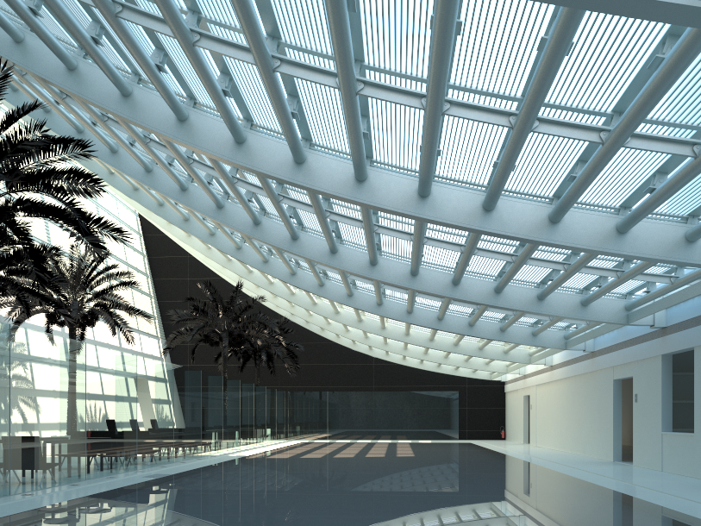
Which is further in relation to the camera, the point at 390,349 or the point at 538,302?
the point at 390,349

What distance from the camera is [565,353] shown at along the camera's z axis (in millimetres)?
26560

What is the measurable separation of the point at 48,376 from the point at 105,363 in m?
2.55

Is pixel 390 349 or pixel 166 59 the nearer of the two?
pixel 166 59

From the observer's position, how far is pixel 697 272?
13003 millimetres

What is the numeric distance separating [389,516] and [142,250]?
36.3 m

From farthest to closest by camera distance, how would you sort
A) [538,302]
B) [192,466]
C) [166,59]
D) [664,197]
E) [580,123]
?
[192,466] → [538,302] → [166,59] → [664,197] → [580,123]

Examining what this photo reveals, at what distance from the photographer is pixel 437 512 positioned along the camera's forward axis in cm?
945

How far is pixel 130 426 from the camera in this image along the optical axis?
53.5 feet

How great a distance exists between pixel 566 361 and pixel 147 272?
25.4 m

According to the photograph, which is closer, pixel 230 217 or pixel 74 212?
pixel 74 212

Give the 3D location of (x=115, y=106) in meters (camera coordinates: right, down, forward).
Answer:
(-3.58, -2.32, 12.04)

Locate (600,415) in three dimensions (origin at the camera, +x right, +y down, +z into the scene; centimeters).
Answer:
(731, 440, 2173)

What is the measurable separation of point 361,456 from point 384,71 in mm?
16993

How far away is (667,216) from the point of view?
37.1 ft

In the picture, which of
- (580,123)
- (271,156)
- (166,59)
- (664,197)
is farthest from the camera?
(271,156)

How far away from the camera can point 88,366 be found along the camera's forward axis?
562 inches

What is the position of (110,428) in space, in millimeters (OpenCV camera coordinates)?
(-4978, 3370, 15148)

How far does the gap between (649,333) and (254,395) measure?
17525mm

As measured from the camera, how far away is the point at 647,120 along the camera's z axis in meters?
8.43

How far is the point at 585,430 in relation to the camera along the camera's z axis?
23456 mm

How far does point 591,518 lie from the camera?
891cm

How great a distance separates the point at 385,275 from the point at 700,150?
9692 millimetres
